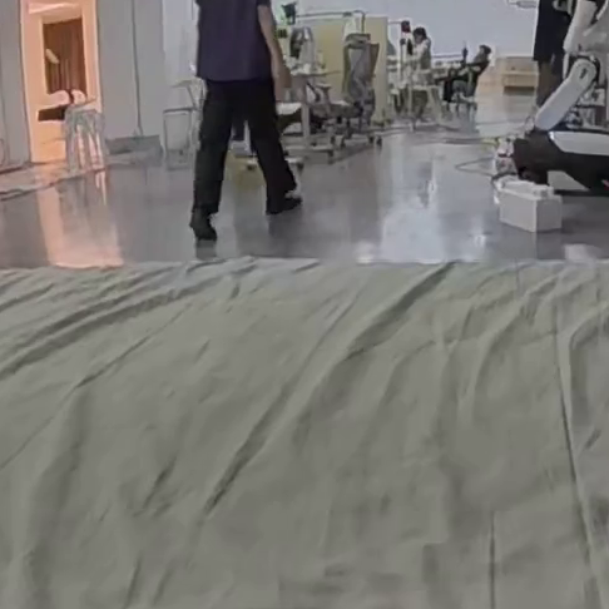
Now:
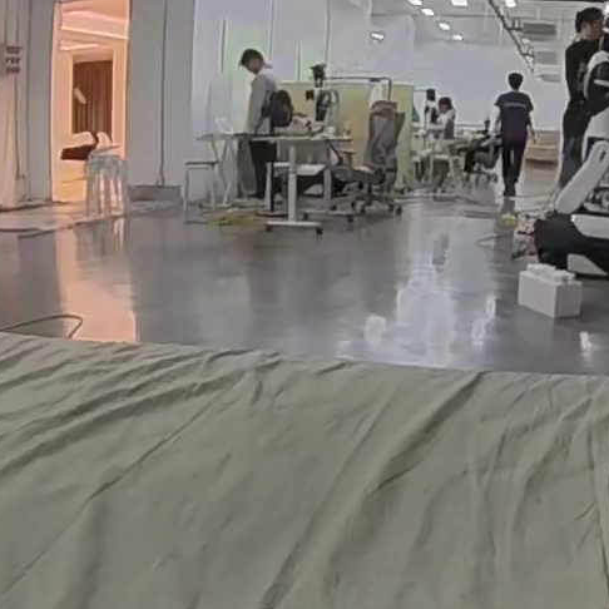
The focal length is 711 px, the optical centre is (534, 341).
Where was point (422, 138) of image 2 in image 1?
[399, 71]
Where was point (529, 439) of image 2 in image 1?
[495, 312]
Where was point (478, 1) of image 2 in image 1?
out of view
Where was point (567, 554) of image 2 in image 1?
[526, 403]
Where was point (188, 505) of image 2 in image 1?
[167, 387]
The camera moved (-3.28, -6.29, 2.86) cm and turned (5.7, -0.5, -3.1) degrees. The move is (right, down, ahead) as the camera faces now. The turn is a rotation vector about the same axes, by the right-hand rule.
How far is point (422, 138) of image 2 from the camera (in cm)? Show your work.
Same point in image 1: (399, 71)
Lens distortion: too large to triangulate
Depth by eye ≈ 694.9 cm
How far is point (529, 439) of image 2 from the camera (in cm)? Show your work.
Same point in image 1: (495, 312)
Lens distortion: small
With the camera's turn undone = (495, 312) rotated by (-5.7, 0.5, 3.1) degrees = (501, 381)
Parallax in y = 381 − 439 = -58 px
Pixels from centre = 381 − 341 = 40 px
Depth = (focal length × move down − pixels from centre × move ahead) ÷ parallax = (711 × (-6.29) − 40 × 2.86) ÷ (-58) = (-4472.19 − 114.4) ÷ (-58) = -4586.59 ÷ (-58) = 79.1 cm
